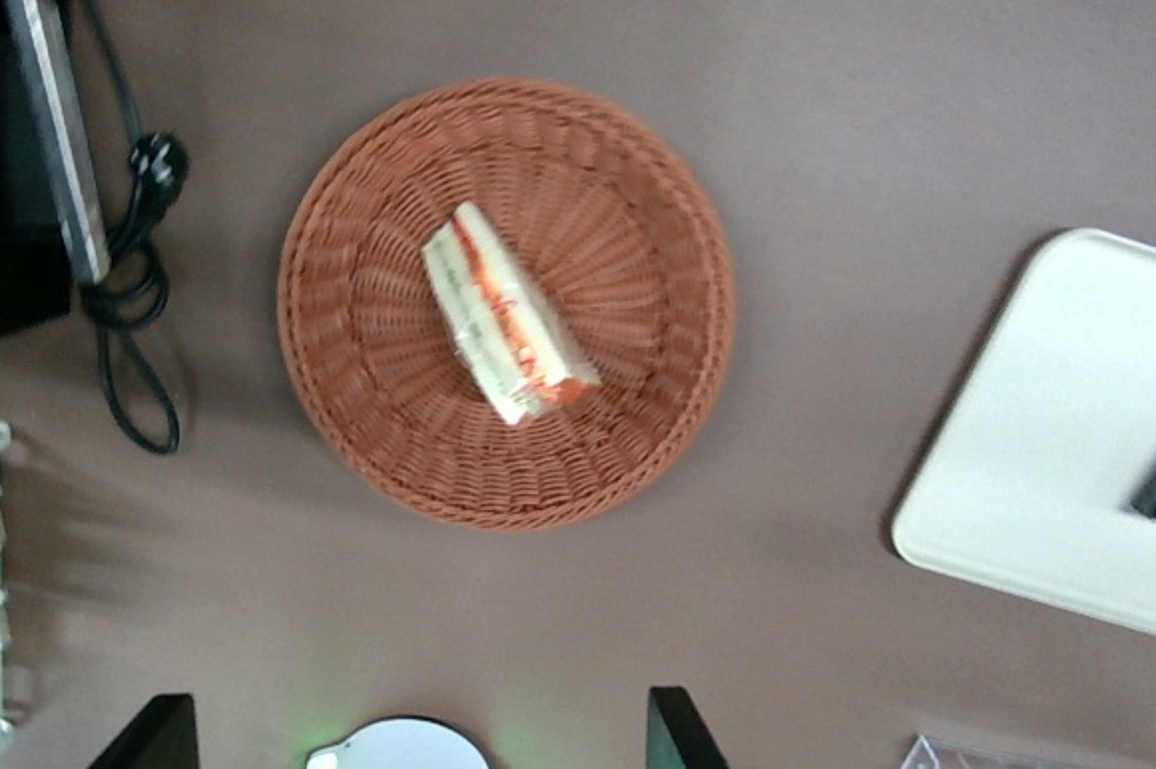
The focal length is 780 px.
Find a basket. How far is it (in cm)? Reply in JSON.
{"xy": [381, 421], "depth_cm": 55.4}
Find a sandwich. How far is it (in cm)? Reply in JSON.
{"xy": [507, 315], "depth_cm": 45.5}
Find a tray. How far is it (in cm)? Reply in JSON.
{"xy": [1037, 475], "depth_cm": 58.0}
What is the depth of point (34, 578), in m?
0.645
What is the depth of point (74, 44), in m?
0.491
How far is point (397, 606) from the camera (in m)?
0.643
